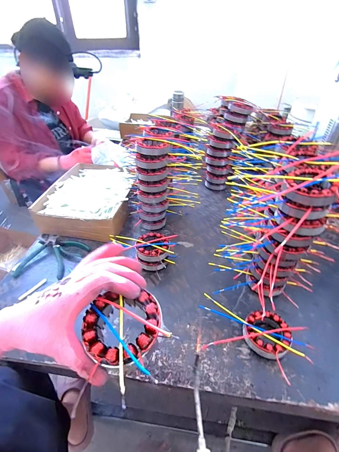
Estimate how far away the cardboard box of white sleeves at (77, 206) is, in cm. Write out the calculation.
Edges: (28, 208), (128, 208)
Actual size ≈ 33.0 cm
Size in the image = 128 - 28 = 100 px
Focal length ≈ 230 px
Depth = focal length · actual size / size in the image = 230 · 33.0 / 100 = 75.9 cm
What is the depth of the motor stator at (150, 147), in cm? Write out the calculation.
Edges: (135, 146), (169, 149)
Actual size ≈ 8.7 cm
Size in the image = √((169 - 135)² + (149 - 146)²) = 34 px
Depth = focal length · actual size / size in the image = 230 · 8.7 / 34 = 58.9 cm
